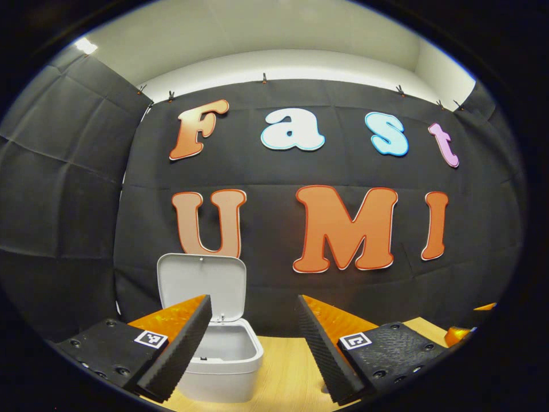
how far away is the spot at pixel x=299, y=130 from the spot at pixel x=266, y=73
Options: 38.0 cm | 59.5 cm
59.5 cm

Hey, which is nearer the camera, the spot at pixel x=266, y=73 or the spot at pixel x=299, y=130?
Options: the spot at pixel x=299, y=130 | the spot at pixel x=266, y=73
the spot at pixel x=299, y=130

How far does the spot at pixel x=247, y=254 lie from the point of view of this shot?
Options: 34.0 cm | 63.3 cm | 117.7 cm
63.3 cm

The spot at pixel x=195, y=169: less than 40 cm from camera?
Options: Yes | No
No

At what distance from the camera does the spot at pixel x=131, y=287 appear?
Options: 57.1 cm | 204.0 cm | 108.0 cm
57.1 cm

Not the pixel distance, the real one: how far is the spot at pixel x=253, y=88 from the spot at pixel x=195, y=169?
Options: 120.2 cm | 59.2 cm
59.2 cm

